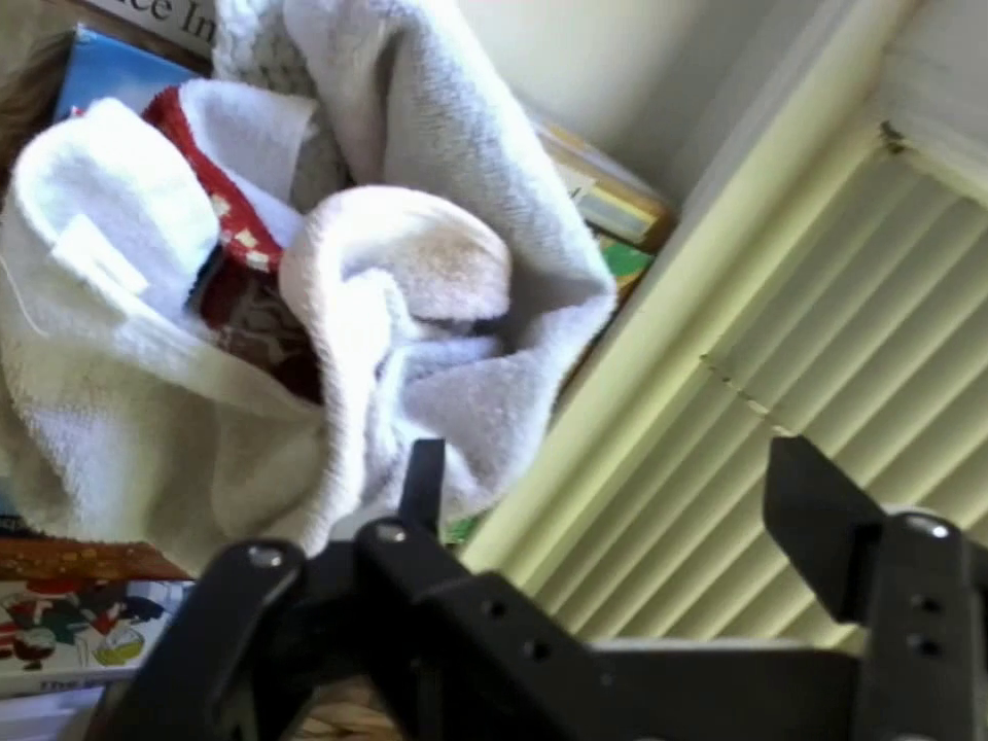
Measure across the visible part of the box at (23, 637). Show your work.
Physical span ≈ 5.1 cm
Endpoints: (19, 581), (29, 694)
Apparent span = √((29 - 19)² + (694 - 581)²) = 113 px
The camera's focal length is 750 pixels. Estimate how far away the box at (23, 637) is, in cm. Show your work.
Depth = focal length × physical span / apparent span = 750 × 5.1 / 113 = 33.8 cm
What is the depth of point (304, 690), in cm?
11.5
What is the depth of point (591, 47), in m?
0.342
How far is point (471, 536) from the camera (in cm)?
46.7
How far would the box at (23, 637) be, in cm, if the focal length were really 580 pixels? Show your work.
Depth = focal length × physical span / apparent span = 580 × 5.1 / 113 = 26.2 cm
